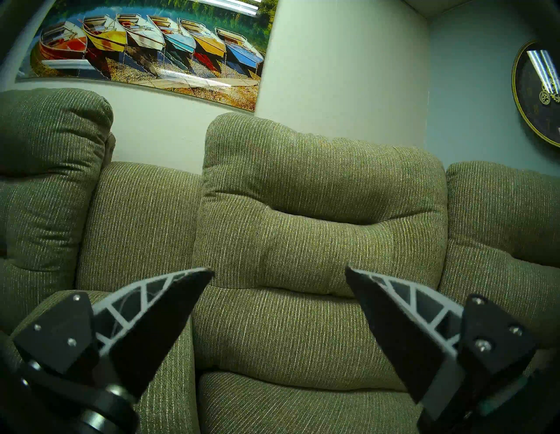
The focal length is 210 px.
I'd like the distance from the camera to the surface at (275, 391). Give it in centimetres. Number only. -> 40.9
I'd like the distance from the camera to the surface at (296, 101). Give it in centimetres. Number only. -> 98.0
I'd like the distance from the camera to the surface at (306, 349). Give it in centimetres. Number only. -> 43.8
